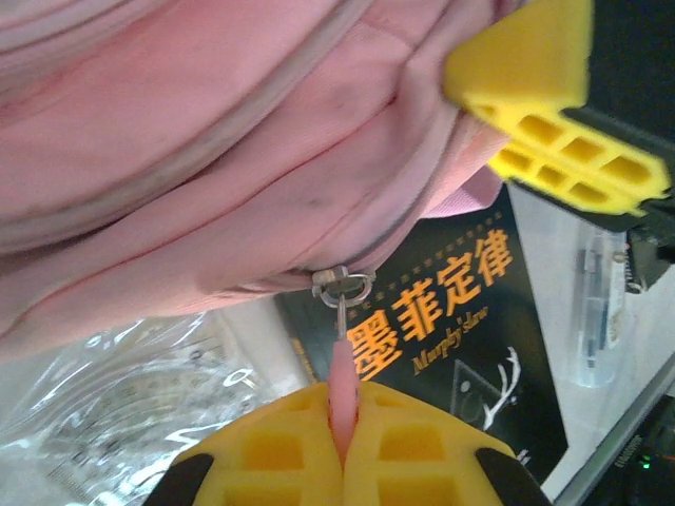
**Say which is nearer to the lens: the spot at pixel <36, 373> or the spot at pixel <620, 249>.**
the spot at pixel <36, 373>

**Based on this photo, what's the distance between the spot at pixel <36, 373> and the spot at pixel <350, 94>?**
13 centimeters

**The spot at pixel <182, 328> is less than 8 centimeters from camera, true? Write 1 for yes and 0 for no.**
0

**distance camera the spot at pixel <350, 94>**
12 centimeters

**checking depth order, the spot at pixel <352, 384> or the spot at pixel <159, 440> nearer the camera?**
the spot at pixel <352, 384>

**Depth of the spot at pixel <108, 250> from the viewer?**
10 centimeters

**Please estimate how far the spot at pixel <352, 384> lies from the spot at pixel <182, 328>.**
9 centimeters

